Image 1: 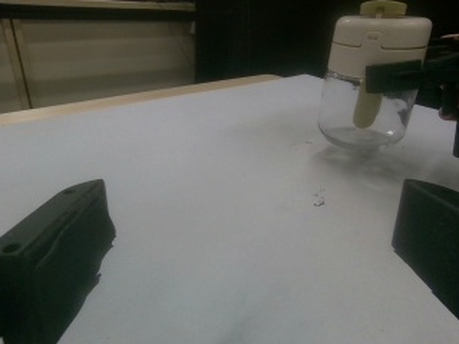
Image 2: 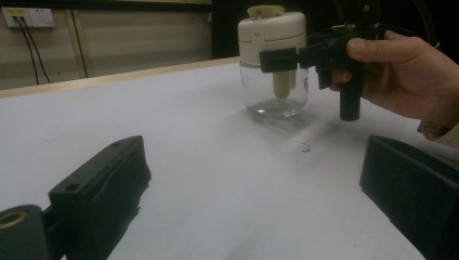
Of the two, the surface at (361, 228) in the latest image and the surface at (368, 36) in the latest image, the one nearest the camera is the surface at (361, 228) in the latest image.
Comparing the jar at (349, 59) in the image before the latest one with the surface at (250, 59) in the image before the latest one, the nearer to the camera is the jar at (349, 59) in the image before the latest one.
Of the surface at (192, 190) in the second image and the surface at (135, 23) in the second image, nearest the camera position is the surface at (192, 190) in the second image.
